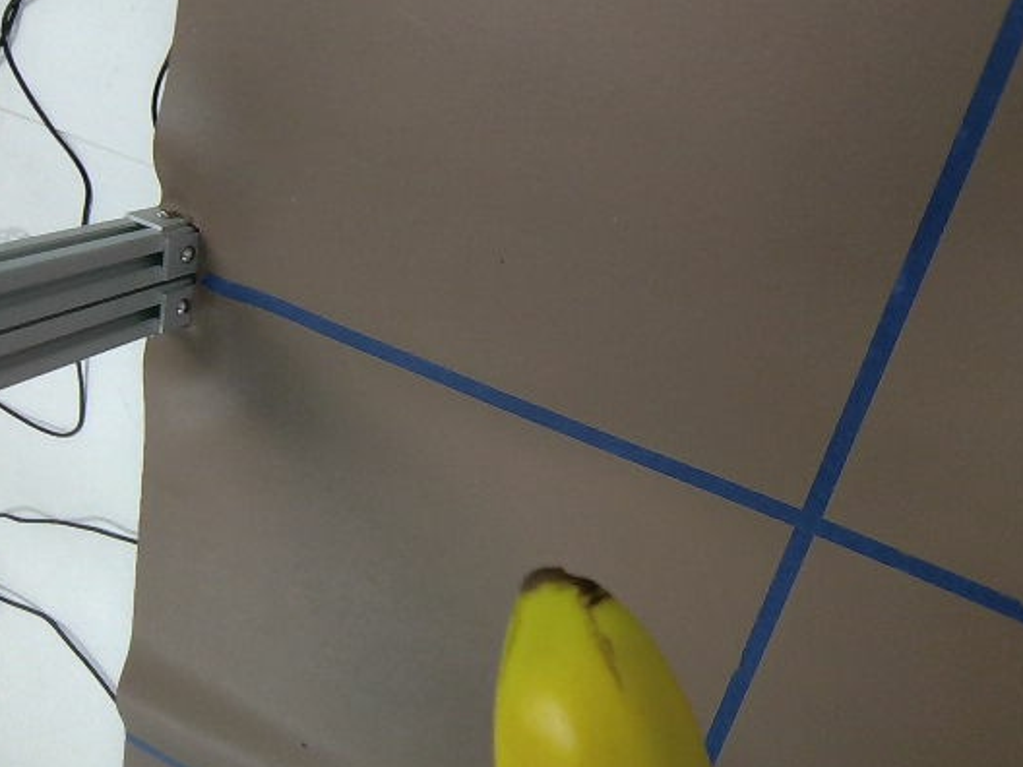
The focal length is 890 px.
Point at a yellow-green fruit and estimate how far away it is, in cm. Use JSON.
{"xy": [595, 727], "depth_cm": 13.6}
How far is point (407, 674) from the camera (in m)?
0.561
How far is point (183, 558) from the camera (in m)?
0.600
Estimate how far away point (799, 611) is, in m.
0.454
